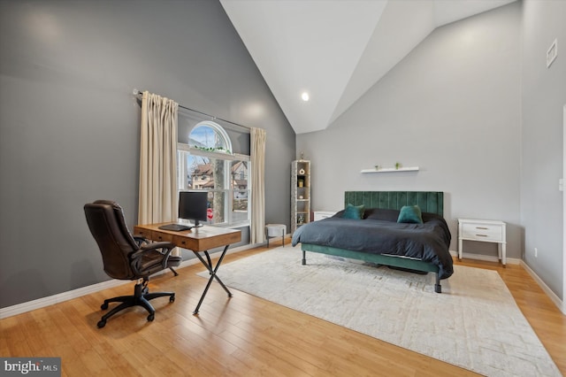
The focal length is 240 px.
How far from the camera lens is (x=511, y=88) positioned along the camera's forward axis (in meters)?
3.92

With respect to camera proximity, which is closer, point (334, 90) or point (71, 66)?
point (71, 66)

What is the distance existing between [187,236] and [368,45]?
13.3 feet

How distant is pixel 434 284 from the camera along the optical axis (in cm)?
298

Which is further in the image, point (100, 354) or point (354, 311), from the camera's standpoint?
point (354, 311)

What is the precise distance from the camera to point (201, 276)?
334 cm

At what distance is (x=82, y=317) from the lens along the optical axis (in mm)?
2268

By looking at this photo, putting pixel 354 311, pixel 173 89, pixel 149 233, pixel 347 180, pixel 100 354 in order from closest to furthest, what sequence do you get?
pixel 100 354, pixel 354 311, pixel 149 233, pixel 173 89, pixel 347 180

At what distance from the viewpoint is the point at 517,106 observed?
3.88 meters

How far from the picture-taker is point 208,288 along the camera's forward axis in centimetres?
265

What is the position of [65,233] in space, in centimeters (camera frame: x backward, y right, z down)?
(-260, -239, 49)

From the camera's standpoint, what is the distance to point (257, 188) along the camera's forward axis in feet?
16.4

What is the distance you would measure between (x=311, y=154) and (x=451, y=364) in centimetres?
492

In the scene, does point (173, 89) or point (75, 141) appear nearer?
point (75, 141)

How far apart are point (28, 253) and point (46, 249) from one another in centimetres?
13

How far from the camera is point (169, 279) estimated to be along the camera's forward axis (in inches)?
129

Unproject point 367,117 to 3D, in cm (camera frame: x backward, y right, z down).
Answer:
(-521, 185, -156)

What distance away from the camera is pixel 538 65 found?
3119 mm

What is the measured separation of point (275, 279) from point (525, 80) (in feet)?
15.8

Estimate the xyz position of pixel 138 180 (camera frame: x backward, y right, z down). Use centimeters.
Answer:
(-323, -197, -11)

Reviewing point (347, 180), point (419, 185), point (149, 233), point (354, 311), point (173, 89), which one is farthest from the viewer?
point (347, 180)

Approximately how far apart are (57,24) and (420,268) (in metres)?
4.90

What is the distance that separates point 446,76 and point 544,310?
3893mm
